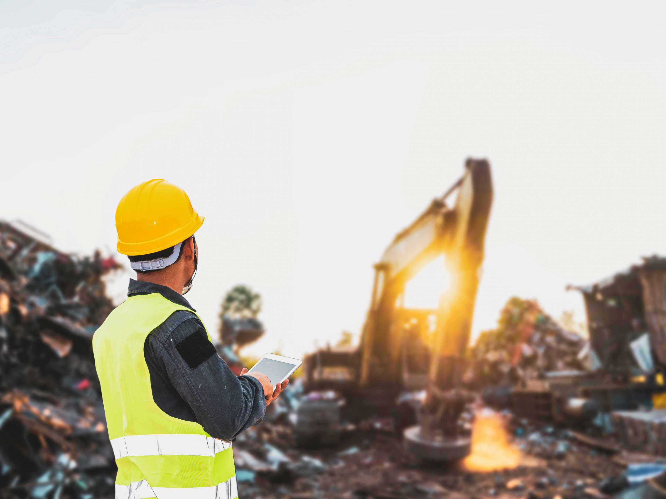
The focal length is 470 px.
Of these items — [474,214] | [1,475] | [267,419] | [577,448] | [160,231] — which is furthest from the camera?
[267,419]

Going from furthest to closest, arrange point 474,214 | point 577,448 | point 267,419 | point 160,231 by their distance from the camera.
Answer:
point 267,419
point 577,448
point 474,214
point 160,231

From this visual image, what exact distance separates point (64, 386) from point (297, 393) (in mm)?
7876

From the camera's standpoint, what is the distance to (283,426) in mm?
10874

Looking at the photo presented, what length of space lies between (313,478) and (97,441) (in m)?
3.11

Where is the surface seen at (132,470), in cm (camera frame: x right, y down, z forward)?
(-53, 59, 125)

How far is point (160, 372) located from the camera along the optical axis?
1.21m

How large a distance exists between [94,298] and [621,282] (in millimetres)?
11587

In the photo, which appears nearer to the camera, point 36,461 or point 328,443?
point 36,461

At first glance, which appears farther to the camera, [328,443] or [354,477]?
[328,443]

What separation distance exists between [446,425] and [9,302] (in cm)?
592

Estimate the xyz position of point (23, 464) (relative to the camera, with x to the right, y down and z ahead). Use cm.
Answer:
(-292, 203, 449)

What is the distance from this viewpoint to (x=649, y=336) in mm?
9802

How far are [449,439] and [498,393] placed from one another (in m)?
6.88

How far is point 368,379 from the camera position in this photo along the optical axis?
31.9 ft

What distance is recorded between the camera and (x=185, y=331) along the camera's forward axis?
1201 mm

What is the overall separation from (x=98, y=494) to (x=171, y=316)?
4.47 meters

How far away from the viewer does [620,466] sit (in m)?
6.71

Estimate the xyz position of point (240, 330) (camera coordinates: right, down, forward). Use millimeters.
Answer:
(-2616, 2303, 13342)

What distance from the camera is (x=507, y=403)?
1244cm

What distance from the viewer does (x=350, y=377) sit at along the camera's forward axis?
33.3ft

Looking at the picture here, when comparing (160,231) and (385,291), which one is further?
(385,291)

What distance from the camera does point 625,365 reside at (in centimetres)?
1118
